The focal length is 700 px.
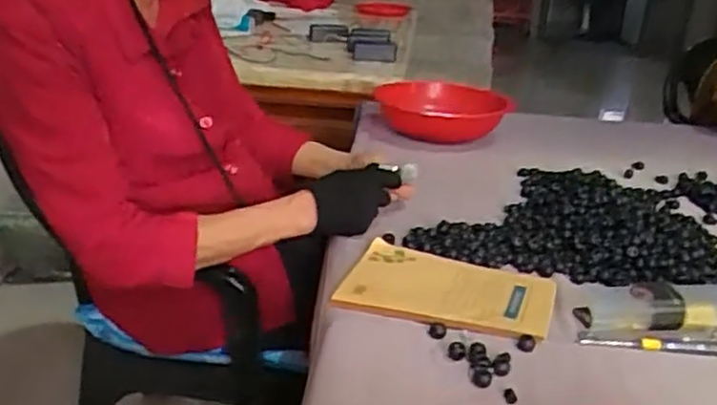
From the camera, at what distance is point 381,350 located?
25.12 inches

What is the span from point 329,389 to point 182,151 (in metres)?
0.383

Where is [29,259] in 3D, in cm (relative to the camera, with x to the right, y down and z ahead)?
(-81.0, 13.9, 171.3)

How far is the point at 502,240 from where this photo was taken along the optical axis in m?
0.871

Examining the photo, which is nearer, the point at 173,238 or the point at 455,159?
the point at 173,238

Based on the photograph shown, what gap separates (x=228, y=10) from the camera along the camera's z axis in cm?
243.4

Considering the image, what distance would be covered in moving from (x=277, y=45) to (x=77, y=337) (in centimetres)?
119.5

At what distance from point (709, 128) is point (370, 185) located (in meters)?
0.972

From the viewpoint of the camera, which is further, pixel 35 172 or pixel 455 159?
pixel 455 159

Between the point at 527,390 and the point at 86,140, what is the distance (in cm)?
51.8

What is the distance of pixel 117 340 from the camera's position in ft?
3.107

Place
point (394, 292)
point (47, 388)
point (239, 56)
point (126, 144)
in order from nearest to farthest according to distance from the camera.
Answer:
point (394, 292) → point (126, 144) → point (47, 388) → point (239, 56)

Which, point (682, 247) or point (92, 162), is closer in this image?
point (92, 162)

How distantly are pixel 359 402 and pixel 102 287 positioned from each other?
0.477 meters

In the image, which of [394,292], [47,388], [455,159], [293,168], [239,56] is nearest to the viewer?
[394,292]

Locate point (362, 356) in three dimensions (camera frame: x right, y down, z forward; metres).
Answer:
(0.004, 0.141, 0.636)

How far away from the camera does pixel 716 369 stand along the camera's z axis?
0.629m

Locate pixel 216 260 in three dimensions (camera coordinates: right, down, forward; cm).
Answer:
(-16.5, 6.7, 81.0)

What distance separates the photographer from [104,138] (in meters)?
0.769

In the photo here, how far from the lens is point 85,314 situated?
94.3cm

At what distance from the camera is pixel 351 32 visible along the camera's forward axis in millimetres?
2345

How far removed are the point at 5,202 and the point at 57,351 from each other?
1.182 feet

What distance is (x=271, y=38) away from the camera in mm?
2415
